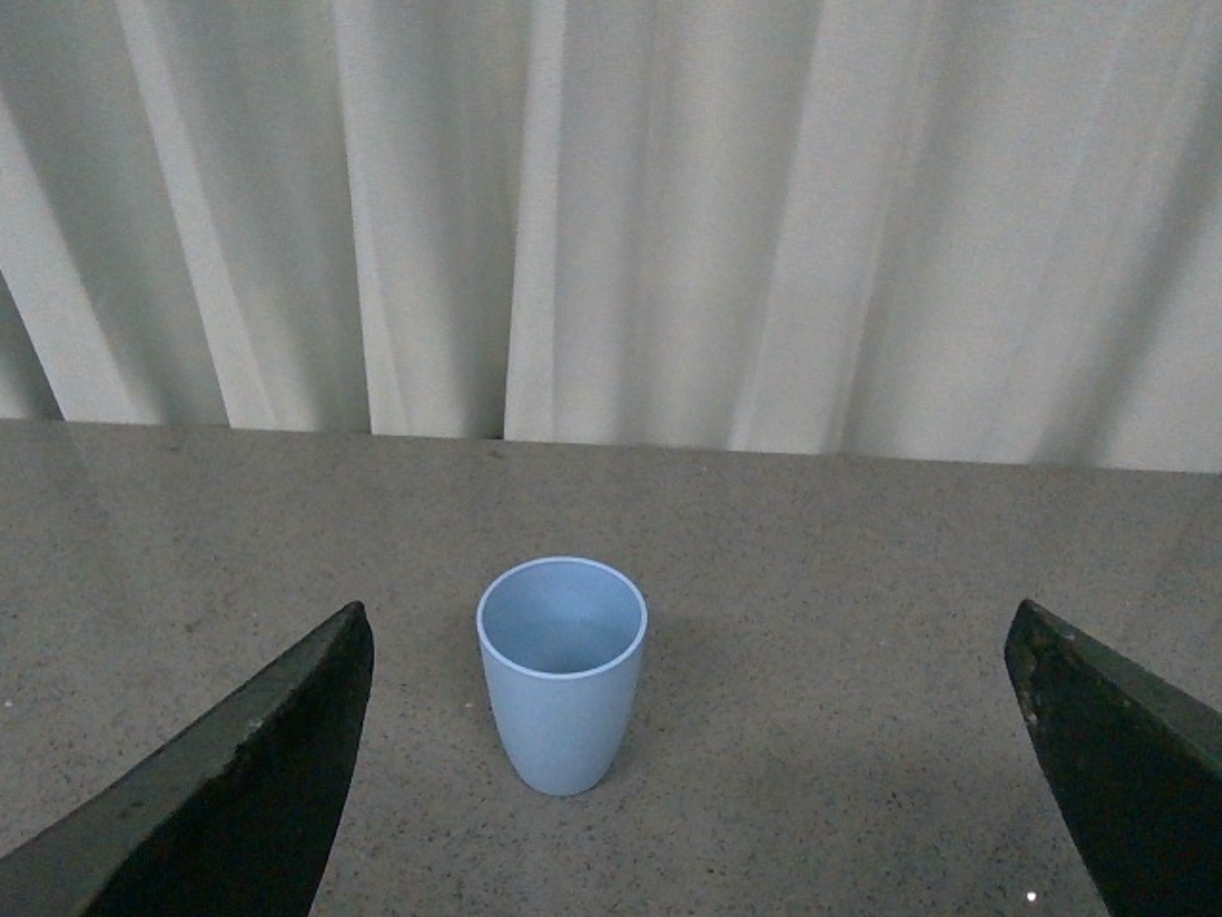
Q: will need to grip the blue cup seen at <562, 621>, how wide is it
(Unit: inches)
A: Approximately 2.6 in.
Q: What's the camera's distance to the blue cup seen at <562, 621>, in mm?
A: The camera is 402 mm from the blue cup seen at <562, 621>.
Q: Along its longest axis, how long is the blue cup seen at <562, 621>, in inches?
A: It's about 4.6 in long.
